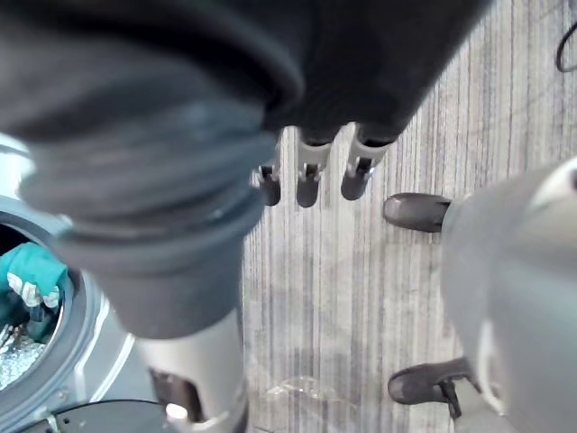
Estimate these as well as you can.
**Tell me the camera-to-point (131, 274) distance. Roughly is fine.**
About 5cm.

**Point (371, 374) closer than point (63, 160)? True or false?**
False

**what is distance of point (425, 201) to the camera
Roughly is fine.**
About 50cm.

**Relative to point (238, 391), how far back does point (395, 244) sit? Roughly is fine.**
Around 46cm, I think.

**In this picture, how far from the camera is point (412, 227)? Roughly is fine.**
Roughly 51cm.

